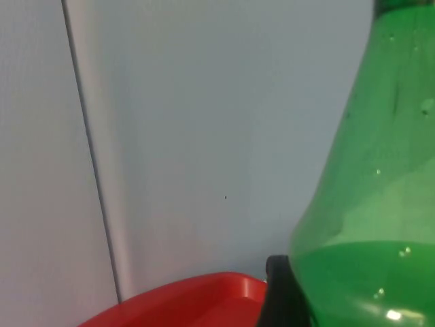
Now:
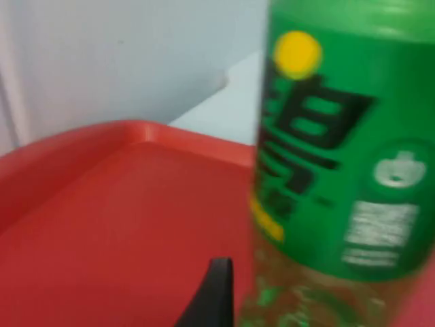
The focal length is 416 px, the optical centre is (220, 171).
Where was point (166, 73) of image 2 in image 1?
[276, 216]
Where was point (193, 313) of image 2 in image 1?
on the gripper
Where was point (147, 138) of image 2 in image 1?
[245, 294]
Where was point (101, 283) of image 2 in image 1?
out of view
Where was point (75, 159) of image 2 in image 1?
[170, 318]
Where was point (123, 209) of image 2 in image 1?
out of view
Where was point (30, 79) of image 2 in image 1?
[137, 239]
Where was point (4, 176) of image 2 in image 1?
out of view
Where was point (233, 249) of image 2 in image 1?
out of view
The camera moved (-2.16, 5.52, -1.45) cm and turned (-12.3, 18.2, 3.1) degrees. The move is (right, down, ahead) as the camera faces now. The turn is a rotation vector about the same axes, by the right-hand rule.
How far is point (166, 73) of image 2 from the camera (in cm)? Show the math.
Match in image 1: (276, 216)
Lens distortion: small
Corrected for the turn = (276, 216) rotated by (12.3, -18.2, -3.1) degrees = (142, 126)
Parallax in y = 126 - 73 = 53 px
Pixels from centre = 126 - 171 = -45 px
Depth = (focal length * move down - pixels from centre * move ahead) / parallax = (416 * 5.52 - (-45) * (-1.45)) / 53 = (2296.32 - 65.25) / 53 = 2231.07 / 53 = 42.1 cm
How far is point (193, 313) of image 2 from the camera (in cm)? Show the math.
Match in image 1: it moves with the camera, so can't triangulate
Depth ~ 8.4 cm
